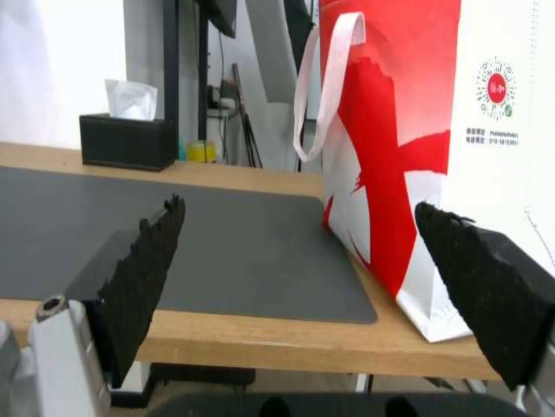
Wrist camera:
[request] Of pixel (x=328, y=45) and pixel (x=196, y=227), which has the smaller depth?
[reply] Pixel (x=328, y=45).
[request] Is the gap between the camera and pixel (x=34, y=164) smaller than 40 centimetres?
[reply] No.
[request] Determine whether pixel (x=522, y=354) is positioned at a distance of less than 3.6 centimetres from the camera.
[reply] No.
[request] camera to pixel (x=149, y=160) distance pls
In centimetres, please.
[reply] 70.7 centimetres.
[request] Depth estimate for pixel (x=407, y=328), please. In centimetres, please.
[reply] 30.2 centimetres.
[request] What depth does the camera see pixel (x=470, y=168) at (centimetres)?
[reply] 26.3 centimetres.
